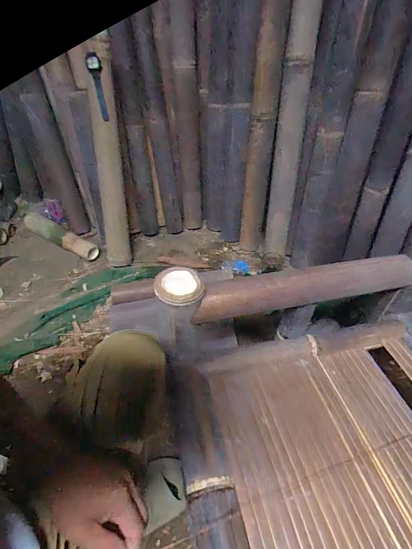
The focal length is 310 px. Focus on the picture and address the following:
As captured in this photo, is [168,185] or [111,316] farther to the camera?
[168,185]

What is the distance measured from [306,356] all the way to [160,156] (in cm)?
78.5

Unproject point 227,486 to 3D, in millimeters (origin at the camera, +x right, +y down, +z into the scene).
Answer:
(27, 270, 393)

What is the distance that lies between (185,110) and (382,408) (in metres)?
0.711

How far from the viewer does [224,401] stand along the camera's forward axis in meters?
0.484

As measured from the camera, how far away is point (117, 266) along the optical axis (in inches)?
41.45

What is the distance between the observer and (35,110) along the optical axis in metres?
1.005

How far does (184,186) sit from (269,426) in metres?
0.888

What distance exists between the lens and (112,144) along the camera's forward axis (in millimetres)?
966

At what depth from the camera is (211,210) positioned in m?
1.205

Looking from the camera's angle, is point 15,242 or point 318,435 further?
point 15,242

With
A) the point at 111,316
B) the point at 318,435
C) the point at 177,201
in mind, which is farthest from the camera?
the point at 177,201

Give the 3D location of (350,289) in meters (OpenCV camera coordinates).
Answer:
(0.233, 0.024, 0.500)

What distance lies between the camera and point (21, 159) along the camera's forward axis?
3.716ft

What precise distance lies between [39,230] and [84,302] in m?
0.386

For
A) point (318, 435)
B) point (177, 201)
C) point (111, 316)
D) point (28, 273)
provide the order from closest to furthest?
point (318, 435) < point (111, 316) < point (28, 273) < point (177, 201)

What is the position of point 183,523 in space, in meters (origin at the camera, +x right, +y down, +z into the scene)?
(-0.044, 0.495, 0.613)

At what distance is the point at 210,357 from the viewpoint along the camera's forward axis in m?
0.522

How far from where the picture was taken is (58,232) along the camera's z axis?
44.20 inches

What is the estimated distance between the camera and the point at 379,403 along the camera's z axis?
48.9cm

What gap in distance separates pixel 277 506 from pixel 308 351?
235mm

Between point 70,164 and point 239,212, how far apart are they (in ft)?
2.075

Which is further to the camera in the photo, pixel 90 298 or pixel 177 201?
pixel 177 201
